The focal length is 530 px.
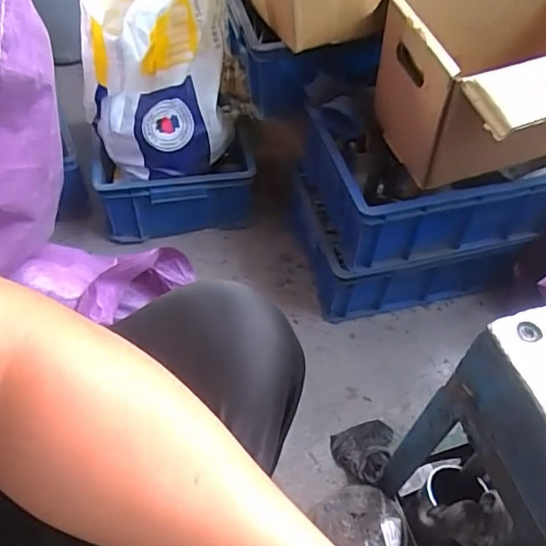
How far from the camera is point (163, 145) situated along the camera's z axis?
3.036 ft

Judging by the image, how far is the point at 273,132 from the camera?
1.027 m

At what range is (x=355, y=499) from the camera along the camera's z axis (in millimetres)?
706

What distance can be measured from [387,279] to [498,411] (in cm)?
45.6

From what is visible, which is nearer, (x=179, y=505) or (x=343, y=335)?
(x=179, y=505)

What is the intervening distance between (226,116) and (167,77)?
0.218m

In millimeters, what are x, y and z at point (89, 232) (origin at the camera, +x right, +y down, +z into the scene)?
(-360, -78, 1047)

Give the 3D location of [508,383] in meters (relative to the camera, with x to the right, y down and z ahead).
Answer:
(0.197, 0.093, 0.431)

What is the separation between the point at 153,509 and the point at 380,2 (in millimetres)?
727

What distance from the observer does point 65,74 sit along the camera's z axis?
1.409 metres

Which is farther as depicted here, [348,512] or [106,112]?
[106,112]

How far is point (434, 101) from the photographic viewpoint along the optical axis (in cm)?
70.4

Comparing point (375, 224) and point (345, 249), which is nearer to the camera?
point (375, 224)

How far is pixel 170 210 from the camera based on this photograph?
101.9 centimetres

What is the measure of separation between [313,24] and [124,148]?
37.4cm

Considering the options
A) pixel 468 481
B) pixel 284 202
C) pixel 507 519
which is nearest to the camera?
pixel 507 519

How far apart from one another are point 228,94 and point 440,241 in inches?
19.28

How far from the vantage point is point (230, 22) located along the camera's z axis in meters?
0.927

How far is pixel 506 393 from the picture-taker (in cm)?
43.8

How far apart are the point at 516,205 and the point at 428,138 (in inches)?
8.05

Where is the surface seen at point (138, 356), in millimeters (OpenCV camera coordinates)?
(-78, 49, 305)

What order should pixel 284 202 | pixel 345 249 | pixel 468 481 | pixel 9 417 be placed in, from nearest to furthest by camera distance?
1. pixel 9 417
2. pixel 468 481
3. pixel 345 249
4. pixel 284 202

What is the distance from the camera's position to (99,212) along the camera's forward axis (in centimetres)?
111.2
